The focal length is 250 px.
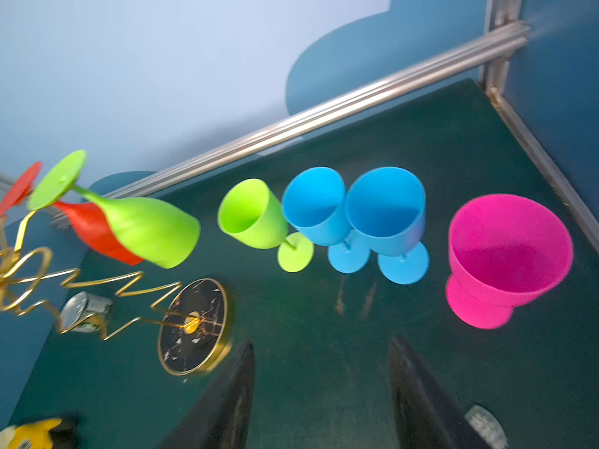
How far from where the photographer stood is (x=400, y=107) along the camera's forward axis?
0.518m

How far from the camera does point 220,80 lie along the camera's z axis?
1.660ft

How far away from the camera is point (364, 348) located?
36.2 cm

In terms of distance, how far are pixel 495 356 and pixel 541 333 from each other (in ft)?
0.182

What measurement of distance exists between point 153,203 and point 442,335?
1.383ft

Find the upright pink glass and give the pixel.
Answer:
[507,256]

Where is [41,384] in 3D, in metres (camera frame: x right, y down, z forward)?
(-0.587, 0.340, 0.649)

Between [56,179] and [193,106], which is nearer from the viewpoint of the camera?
[56,179]

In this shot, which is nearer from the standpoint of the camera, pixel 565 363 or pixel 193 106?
pixel 565 363

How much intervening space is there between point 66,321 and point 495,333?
2.657 ft

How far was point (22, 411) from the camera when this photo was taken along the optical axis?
25.03 inches

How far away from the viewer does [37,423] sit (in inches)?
22.52

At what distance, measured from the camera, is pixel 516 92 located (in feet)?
1.435

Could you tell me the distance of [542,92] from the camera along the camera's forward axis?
0.375 m

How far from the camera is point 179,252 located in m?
0.383

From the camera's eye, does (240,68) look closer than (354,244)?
No

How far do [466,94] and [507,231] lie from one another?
0.357 m

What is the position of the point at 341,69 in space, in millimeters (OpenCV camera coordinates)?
(87, -296, 486)
